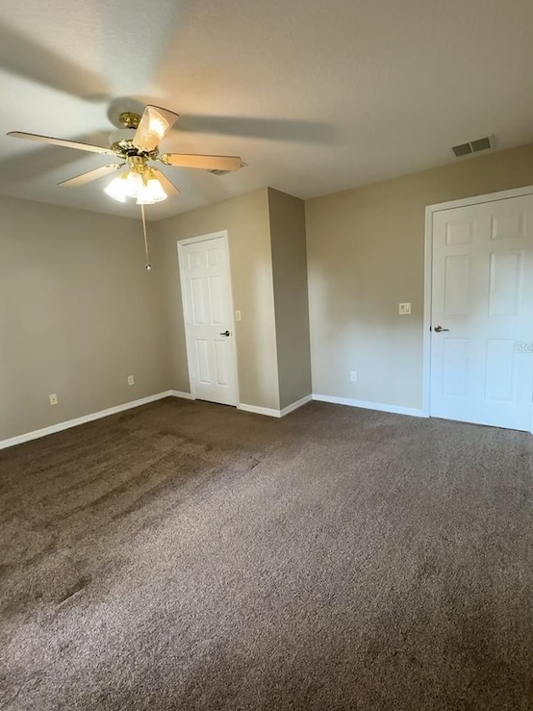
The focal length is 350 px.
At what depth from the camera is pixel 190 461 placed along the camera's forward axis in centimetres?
299

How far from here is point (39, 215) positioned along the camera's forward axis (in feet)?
11.8

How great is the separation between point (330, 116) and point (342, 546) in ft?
8.51

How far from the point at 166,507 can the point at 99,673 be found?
3.42ft

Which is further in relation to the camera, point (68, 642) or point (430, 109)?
point (430, 109)

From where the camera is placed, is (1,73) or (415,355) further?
(415,355)

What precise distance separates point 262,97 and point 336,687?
276cm

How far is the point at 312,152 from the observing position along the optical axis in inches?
107

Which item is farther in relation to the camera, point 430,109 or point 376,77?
point 430,109

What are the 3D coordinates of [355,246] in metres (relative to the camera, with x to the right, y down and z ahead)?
(0.98, -1.20, 3.78)

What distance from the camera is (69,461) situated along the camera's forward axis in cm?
312

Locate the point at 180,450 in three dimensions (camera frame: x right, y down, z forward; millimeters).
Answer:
(-790, 866, 3196)

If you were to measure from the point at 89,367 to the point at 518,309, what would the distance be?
4445 mm

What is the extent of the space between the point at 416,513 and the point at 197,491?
147 centimetres

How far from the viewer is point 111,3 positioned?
4.24ft

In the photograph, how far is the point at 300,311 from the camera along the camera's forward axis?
4.12 metres

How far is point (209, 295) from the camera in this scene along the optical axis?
4.33 m

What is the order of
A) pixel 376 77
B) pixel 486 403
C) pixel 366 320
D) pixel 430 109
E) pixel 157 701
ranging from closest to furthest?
pixel 157 701 → pixel 376 77 → pixel 430 109 → pixel 486 403 → pixel 366 320

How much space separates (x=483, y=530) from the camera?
1.97 m

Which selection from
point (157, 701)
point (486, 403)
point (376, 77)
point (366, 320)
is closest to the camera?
point (157, 701)

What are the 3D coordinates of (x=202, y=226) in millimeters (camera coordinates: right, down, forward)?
(-780, -1575, 4172)

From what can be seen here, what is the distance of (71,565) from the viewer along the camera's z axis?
190 cm

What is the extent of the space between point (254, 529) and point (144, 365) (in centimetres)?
320
